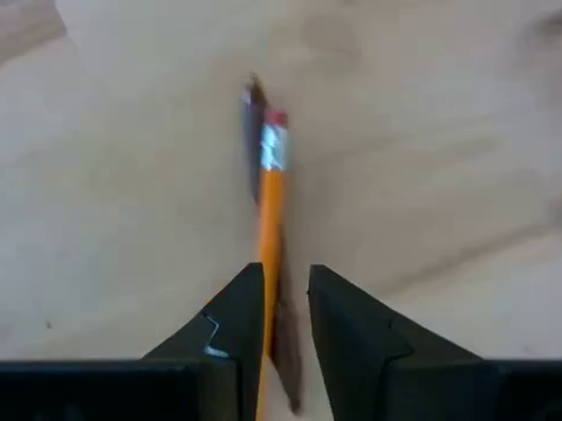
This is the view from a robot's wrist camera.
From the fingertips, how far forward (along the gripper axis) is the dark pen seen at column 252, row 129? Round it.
Something like 5 cm.
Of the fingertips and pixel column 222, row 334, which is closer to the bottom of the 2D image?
Pixel column 222, row 334 is closer to the bottom edge than the fingertips.
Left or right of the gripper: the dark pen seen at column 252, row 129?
I'd say left.
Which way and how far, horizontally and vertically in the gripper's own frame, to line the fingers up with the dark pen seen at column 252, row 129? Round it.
Move 1 cm to the left and 4 cm up.
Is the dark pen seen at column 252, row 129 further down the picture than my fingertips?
No.
